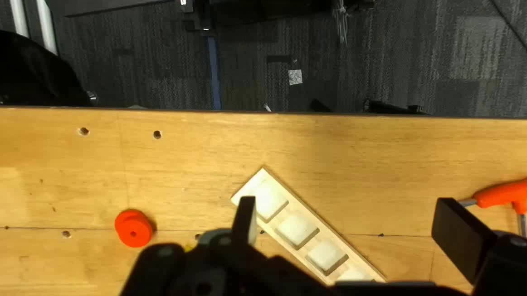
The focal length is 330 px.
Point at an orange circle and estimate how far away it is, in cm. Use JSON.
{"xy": [132, 224], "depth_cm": 37.6}
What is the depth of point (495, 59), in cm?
119.5
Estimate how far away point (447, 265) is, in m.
0.410
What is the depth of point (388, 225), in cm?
39.5
